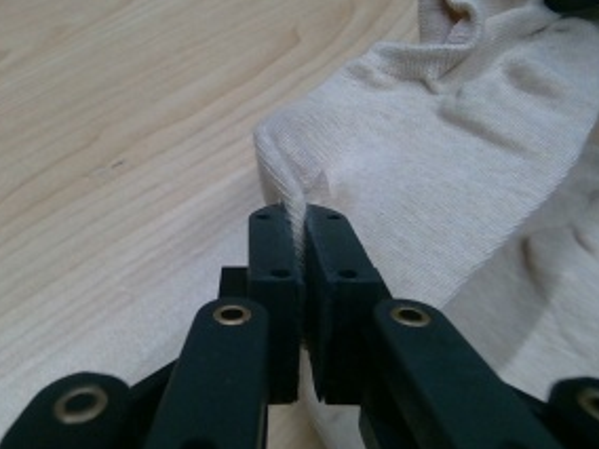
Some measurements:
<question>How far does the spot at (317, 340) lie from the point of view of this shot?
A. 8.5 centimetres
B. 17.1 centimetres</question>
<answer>A.</answer>
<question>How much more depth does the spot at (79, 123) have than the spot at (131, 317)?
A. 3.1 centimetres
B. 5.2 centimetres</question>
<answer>B.</answer>
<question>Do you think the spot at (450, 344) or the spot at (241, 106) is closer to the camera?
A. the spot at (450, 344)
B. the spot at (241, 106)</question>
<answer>A.</answer>
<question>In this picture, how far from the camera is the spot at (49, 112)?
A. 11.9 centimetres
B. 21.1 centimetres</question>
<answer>B.</answer>
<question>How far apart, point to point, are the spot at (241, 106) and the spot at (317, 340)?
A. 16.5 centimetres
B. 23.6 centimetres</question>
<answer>A.</answer>
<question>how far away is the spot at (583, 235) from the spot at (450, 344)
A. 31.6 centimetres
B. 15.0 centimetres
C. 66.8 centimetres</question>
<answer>B.</answer>
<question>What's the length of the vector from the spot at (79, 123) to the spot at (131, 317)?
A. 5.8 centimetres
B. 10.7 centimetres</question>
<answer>B.</answer>
